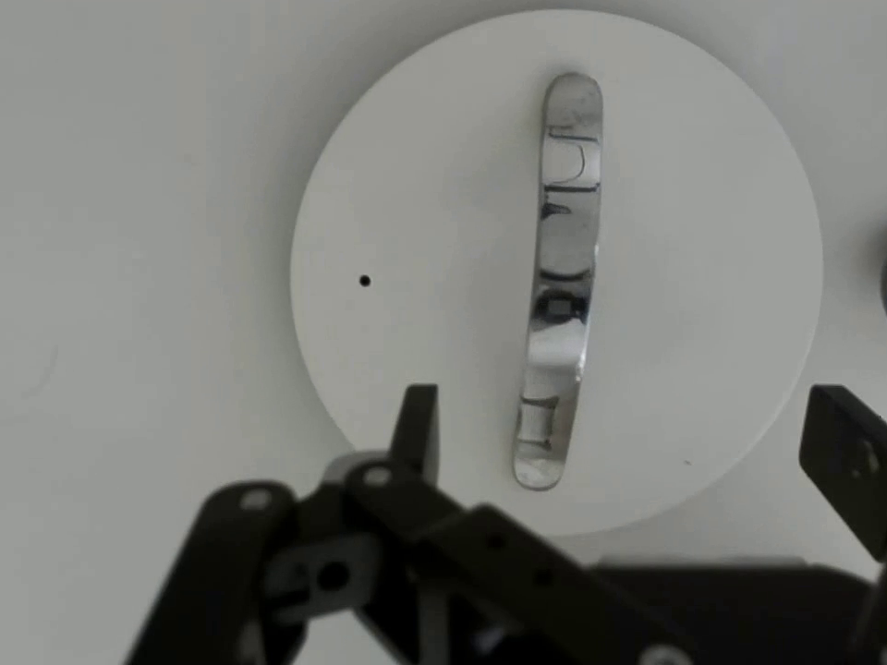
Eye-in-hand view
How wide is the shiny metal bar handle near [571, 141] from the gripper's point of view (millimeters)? 21 mm
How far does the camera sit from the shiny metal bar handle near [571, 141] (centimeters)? 23.8 cm
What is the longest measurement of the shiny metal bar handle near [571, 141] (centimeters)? 15.8 cm
